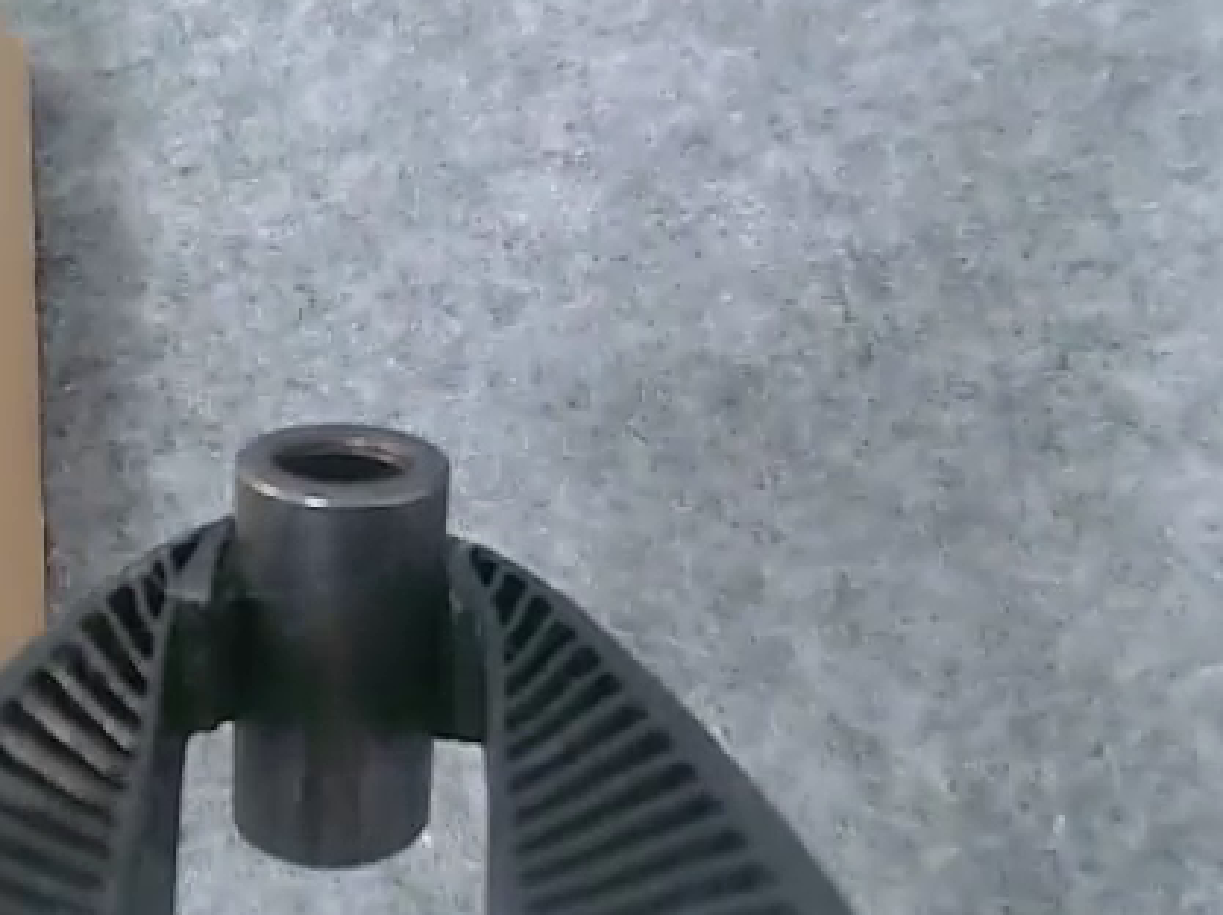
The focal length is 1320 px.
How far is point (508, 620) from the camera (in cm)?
11.2
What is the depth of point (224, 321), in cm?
24.7
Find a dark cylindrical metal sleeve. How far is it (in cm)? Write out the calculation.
Pixel: (335, 552)
Opposite edges: (338, 426), (338, 866)
Span in pixels = 866 - 426 = 440 px
Actual span ~ 3.8 cm
Distance from the camera = focal length * actual span / span in pixels = 1320 * 3.8 / 440 = 11.4 cm
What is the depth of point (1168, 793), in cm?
18.5
